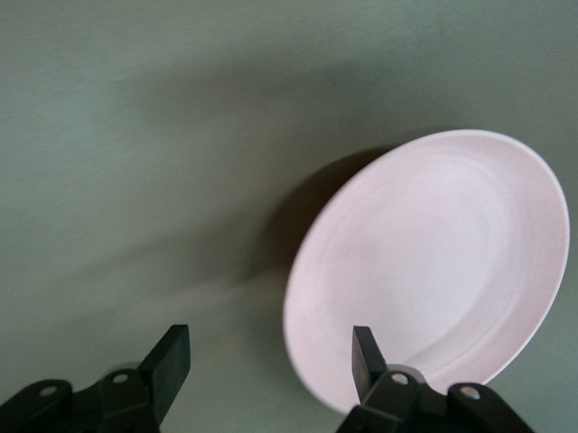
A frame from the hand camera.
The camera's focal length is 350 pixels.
Range to the pink plate at (434, 262) in centimeters? No need to be exact.
=> 24 centimetres
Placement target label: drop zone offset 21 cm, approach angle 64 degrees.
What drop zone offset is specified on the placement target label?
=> The specified drop zone offset is 21 cm.
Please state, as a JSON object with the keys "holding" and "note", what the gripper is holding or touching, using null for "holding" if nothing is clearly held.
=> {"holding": null, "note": "The jaws are apart, and one jaw overlaps the edge of a pale pink plate in the view, but contact is not clear."}
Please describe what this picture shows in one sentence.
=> A pale pink plate appears against a plain grey-green surface, with a dark shadow beside it and two black gripper jaws at the bottom of the view.
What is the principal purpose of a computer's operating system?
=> An operating system manages a computer's hardware and provides services for the programs that run on it.
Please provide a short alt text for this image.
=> Pale pink plate and black gripper jaws over a grey-green surface.
